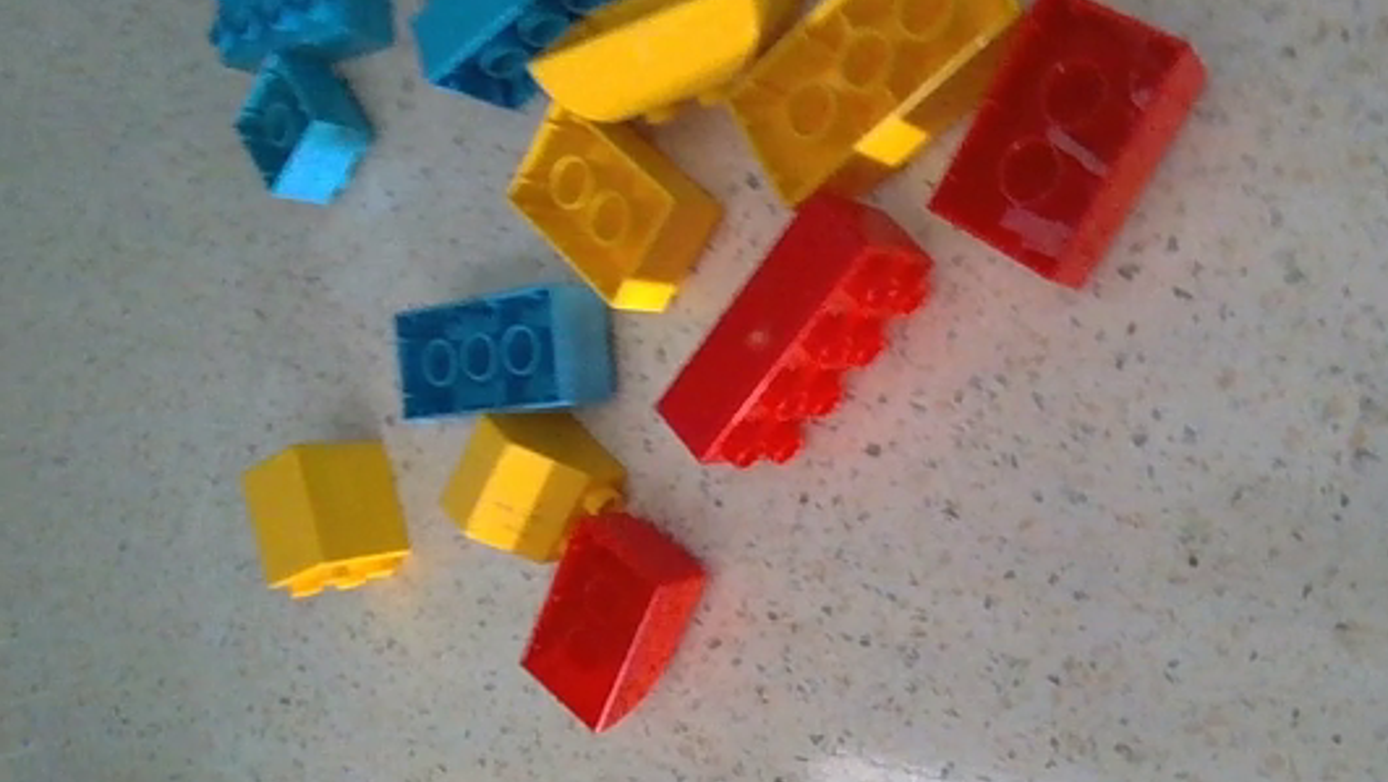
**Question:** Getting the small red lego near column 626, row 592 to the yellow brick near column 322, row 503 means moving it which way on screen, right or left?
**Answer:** Left.

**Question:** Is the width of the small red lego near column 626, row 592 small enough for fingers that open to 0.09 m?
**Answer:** Yes.

